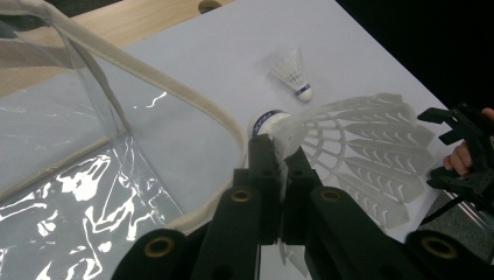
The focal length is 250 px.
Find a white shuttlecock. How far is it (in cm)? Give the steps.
Location: (287, 70)
Edge pixels: (284, 60), (311, 97)
Span in pixels = √((311 - 284)² + (97 - 60)²) = 46 px
Real span ≈ 7.6 cm
Depth = focal length · real span / span in pixels = 250 · 7.6 / 46 = 41.3 cm
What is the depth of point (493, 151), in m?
0.327
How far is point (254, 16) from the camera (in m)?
0.474
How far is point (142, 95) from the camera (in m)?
0.360
